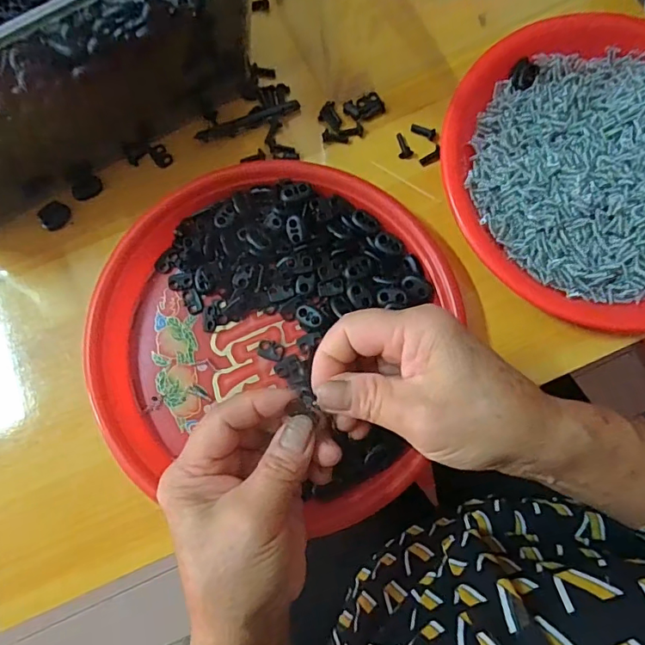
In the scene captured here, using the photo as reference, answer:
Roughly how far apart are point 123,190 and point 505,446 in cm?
31.2

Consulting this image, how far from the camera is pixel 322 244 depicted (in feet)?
1.103

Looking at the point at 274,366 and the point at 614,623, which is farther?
the point at 274,366

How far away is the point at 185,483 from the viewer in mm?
232

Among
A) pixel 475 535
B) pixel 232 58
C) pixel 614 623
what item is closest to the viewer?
pixel 614 623

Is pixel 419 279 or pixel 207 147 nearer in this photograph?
pixel 419 279

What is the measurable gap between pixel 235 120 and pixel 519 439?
295 mm

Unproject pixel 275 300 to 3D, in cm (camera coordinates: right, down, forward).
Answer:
(-3.2, -1.5, 34.1)

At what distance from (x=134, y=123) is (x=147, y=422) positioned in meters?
0.215

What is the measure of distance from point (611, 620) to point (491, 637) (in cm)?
4.7

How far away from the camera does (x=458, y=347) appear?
21.7 cm

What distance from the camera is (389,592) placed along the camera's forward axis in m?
0.333

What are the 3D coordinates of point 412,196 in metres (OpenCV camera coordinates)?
(0.065, -0.091, 0.359)

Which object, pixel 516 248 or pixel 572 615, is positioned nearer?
pixel 572 615

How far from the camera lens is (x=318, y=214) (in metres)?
0.337

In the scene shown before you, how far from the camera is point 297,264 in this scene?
337 millimetres

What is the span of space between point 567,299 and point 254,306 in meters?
0.208

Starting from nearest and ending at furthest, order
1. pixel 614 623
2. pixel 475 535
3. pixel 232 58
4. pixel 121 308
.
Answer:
pixel 614 623 < pixel 475 535 < pixel 121 308 < pixel 232 58

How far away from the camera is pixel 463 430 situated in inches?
8.15

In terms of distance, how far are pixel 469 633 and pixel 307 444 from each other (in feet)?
0.350

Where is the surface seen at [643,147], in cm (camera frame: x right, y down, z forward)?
(21.9, -11.9, 33.9)

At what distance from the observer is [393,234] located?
335 millimetres

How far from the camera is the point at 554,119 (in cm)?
35.1
